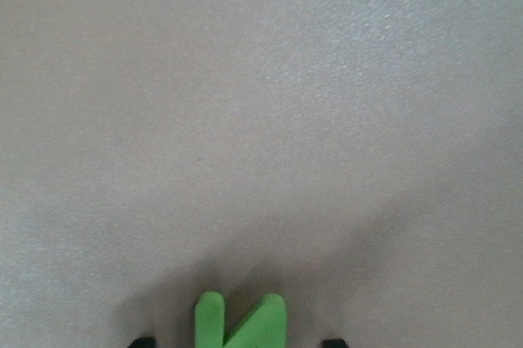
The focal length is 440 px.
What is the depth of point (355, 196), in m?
0.144
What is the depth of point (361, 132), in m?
0.143
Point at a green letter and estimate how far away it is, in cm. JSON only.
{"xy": [260, 332], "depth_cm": 14.0}
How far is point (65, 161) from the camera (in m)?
0.145
